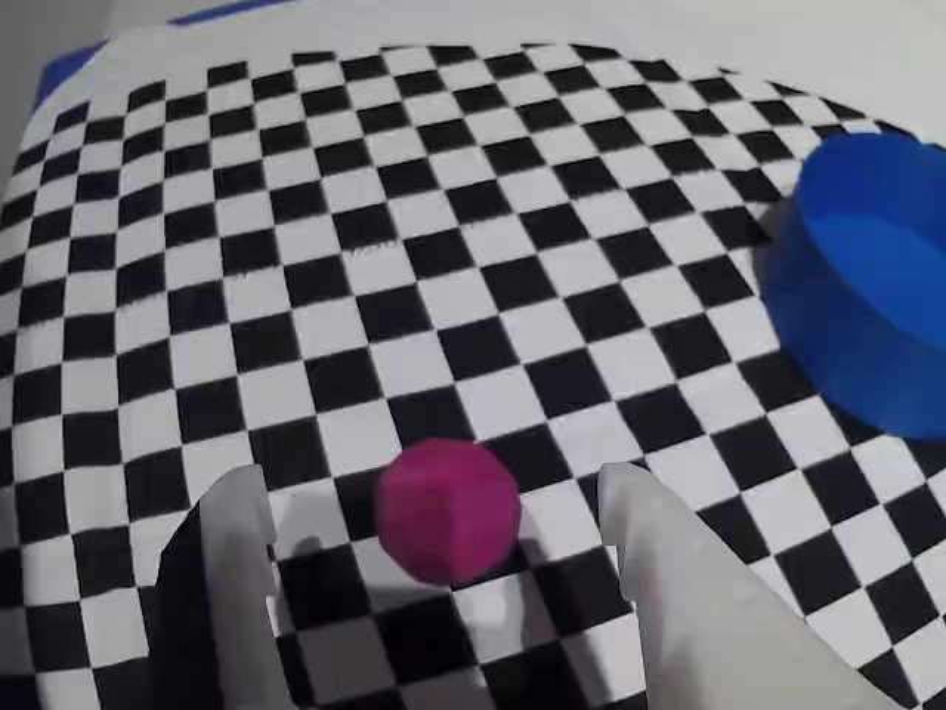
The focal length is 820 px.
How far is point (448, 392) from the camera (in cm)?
22.8
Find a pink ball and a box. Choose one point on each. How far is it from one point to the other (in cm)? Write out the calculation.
Pink ball: at (447, 511), depth ≈ 17.5 cm
Box: at (872, 317), depth ≈ 20.0 cm
Difference across the image ≈ 11.8 cm
Depth difference = 20.0 - 17.5 = 2.5 cm
Distance = √(difference across the image² + depth difference²) = √(11.8² + 2.5²) = 12.1 cm
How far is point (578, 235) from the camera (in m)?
0.269
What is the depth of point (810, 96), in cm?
33.8
